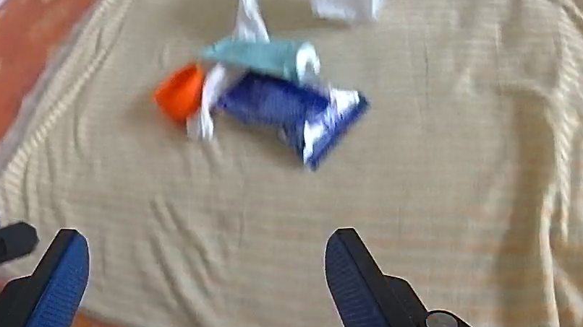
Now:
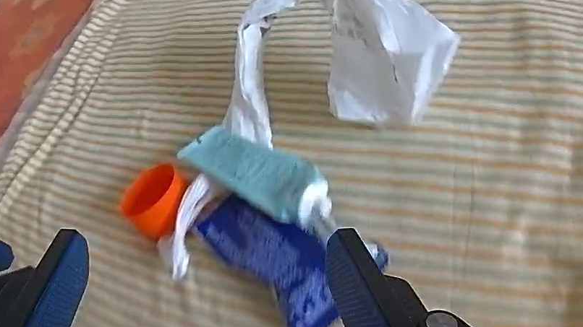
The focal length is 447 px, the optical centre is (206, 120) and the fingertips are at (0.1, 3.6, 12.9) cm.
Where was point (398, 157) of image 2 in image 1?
[366, 43]
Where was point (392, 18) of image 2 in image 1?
out of view
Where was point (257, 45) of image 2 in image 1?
out of view
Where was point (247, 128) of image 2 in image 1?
[250, 35]
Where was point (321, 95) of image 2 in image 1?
[305, 13]
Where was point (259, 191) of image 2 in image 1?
[265, 61]
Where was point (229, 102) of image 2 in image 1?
[235, 22]
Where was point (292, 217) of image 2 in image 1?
[292, 72]
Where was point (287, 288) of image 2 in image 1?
[293, 123]
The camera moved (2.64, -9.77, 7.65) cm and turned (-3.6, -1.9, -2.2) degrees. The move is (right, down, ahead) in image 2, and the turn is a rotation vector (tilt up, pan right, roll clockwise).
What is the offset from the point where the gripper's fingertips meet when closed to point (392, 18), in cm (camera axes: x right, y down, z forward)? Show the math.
In image 1: out of view, so can't triangulate
Depth: about 22.4 cm
Right of the camera: about 10.1 cm
Down from the camera: about -5.5 cm
Offset = (right, down, depth) - fingertips = (10.1, -5.5, 22.4) - (0.1, 3.6, 12.9) = (10.0, -9.1, 9.5) cm
Between the fingers? no
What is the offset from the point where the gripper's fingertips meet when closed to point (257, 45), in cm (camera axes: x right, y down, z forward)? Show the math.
In image 1: out of view, so can't triangulate
Depth: about 29.9 cm
Right of the camera = (x - centre x) * depth / focal length = (257 - 206) * 29.9 / 447 = 3.4 cm
Down from the camera = (y - centre y) * depth / focal length = (45 - 120) * 29.9 / 447 = -5.0 cm
Offset = (right, down, depth) - fingertips = (3.4, -5.0, 29.9) - (0.1, 3.6, 12.9) = (3.3, -8.6, 17.0) cm
Between the fingers? no
